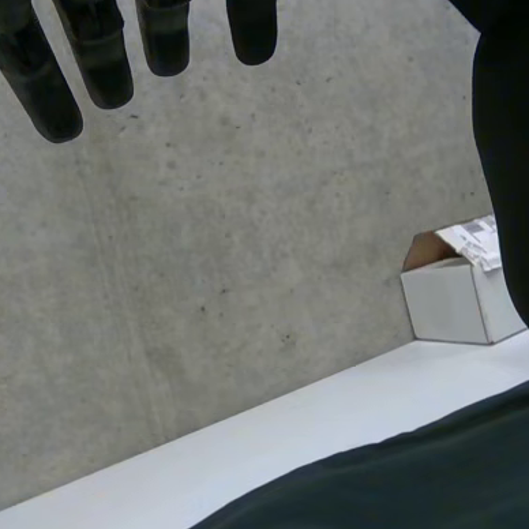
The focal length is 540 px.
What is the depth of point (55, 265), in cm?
65.3
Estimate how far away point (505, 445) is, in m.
0.329
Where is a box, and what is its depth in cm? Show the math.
Pixel: (457, 297)
Opposite edges: (442, 229), (473, 342)
Apparent span = √((473 − 442)² + (342 − 229)²) = 117 px
Actual span ≈ 16.7 cm
Distance = focal length × actual span ÷ apparent span = 540 × 16.7 ÷ 117 = 77.1 cm
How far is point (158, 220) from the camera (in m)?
0.713
